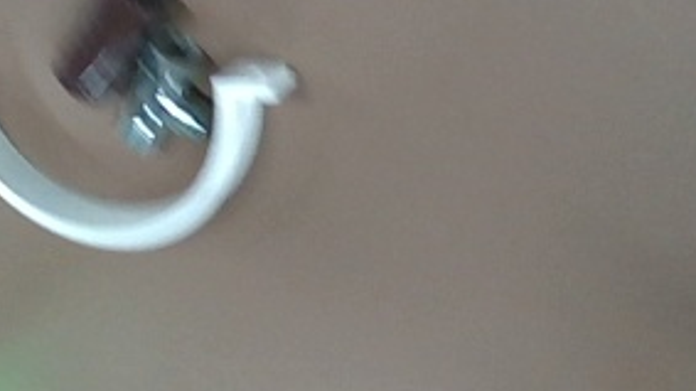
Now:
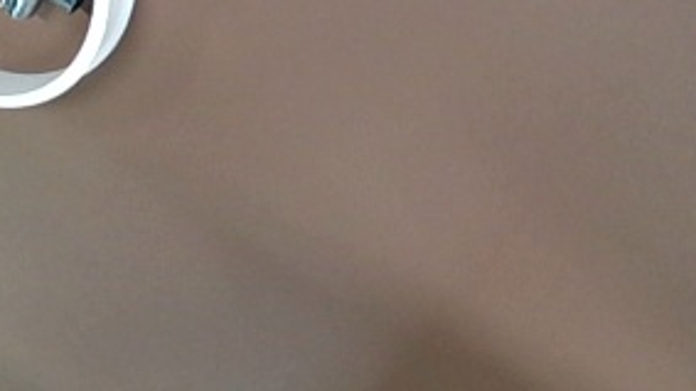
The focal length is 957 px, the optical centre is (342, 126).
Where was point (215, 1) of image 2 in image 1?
[337, 110]
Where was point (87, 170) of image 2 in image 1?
[215, 300]
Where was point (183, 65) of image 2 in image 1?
[308, 179]
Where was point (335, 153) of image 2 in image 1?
[475, 253]
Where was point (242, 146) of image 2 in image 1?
[376, 256]
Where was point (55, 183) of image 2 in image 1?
[182, 316]
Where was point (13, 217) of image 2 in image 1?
[140, 357]
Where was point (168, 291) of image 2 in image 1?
out of view
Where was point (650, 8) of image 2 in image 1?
out of view
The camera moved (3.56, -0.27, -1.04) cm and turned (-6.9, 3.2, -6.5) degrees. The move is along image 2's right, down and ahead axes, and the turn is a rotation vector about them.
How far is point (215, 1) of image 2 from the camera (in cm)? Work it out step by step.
Match in image 1: (337, 110)
Lens distortion: small
With the camera's turn undone = (337, 110) rotated by (6.9, -3.2, 6.5) degrees = (292, -10)
Shift in x = 292 - 215 = 77 px
Pixels from centre = 292 - 342 = -50 px
Depth = (focal length × move right - pixels from centre × move ahead) / shift = (957 × 3.56 - (-50) × (-1.04)) / 77 = (3406.92 - 52) / 77 = 3354.92 / 77 = 43.6 cm
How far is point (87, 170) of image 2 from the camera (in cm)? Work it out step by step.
Match in image 1: (215, 300)
Lens distortion: small
With the camera's turn undone = (215, 300) rotated by (6.9, -3.2, 6.5) degrees = (150, 166)
Shift in x = 150 - 87 = 63 px
Pixels from centre = 150 - 342 = -192 px
Depth = (focal length × move right - pixels from centre × move ahead) / shift = (957 × 3.56 - (-192) × (-1.04)) / 63 = (3406.92 - 199.68) / 63 = 3207.24 / 63 = 50.9 cm
